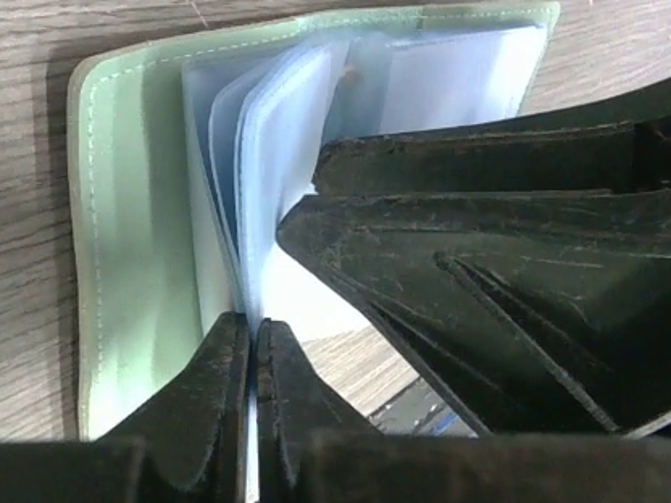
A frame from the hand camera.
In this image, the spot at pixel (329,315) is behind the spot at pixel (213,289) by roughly 2 in.
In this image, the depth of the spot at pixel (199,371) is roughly 4 in.
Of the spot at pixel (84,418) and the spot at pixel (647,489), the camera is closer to the spot at pixel (647,489).
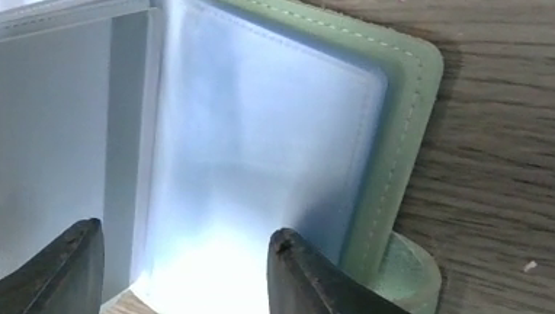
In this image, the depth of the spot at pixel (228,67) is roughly 6 in.
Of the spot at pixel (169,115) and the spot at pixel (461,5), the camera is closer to the spot at pixel (461,5).
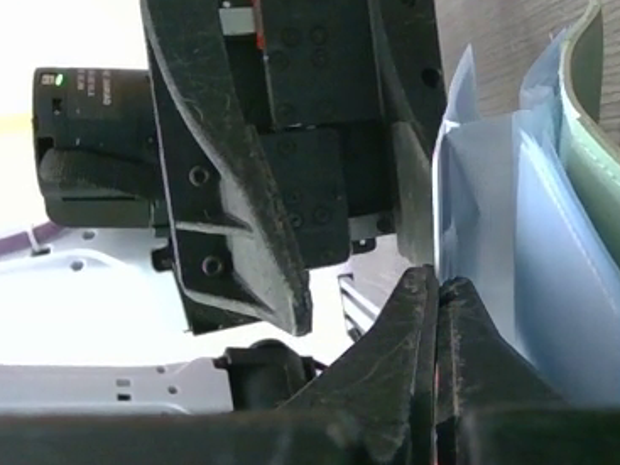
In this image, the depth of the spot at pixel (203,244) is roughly 10 in.
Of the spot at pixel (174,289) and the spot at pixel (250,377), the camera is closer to the spot at pixel (174,289).
